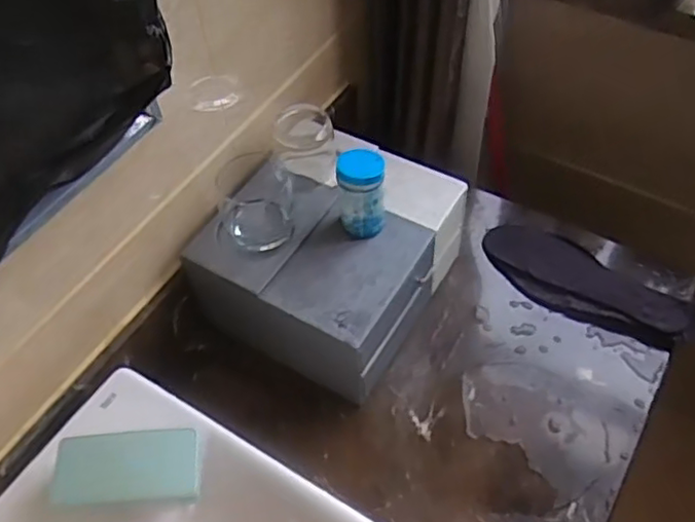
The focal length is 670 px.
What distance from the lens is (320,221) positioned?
0.743 m

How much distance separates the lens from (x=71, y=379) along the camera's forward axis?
0.670 meters

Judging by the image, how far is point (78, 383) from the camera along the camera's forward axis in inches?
26.41

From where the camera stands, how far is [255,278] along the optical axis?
2.251 ft

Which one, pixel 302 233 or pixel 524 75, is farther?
pixel 524 75

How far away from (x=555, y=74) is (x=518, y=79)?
2.49 inches

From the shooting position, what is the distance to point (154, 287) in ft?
2.391

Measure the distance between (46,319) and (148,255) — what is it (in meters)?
0.126

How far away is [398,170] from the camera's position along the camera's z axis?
2.566 feet

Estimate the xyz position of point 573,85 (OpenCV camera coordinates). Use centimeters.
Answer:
(36.3, -28.2, 107.1)

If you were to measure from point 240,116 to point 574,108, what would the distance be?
2.004 feet

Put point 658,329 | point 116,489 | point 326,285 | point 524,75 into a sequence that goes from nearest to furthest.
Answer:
point 116,489, point 326,285, point 658,329, point 524,75

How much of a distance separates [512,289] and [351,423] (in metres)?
0.265

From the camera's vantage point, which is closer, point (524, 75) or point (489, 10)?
point (489, 10)

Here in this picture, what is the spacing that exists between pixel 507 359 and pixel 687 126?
0.529 m

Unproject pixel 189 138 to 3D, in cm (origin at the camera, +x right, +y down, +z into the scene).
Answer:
(-16.6, -12.9, 69.9)

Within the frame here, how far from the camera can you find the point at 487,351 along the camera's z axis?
77.6cm

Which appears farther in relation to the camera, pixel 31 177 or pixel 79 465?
pixel 79 465

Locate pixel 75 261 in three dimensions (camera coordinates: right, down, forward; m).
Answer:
(-0.253, 0.000, 0.619)

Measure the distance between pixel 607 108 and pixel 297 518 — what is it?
0.830m

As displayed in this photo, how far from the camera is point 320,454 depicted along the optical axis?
712mm

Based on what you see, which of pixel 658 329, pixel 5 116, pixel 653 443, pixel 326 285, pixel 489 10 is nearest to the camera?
pixel 5 116

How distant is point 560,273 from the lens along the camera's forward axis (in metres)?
0.817
